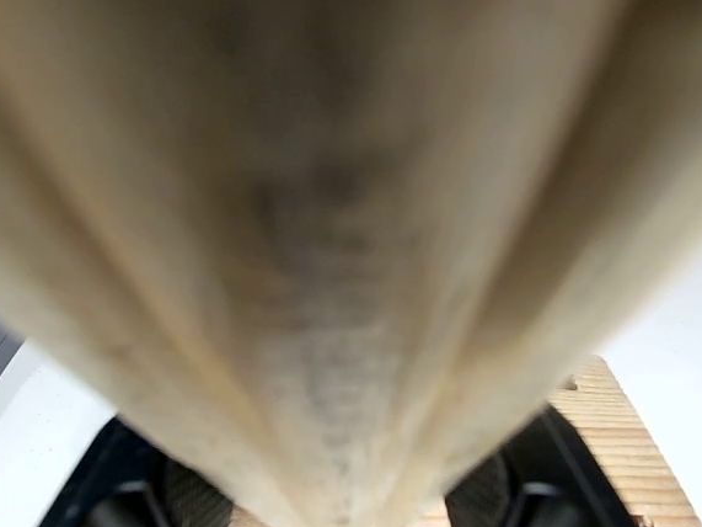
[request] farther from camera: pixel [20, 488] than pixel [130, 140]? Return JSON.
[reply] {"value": true}
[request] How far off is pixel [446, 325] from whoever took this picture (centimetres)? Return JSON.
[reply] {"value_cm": 5.3}
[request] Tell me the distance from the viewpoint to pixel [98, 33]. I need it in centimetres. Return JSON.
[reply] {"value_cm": 5.4}
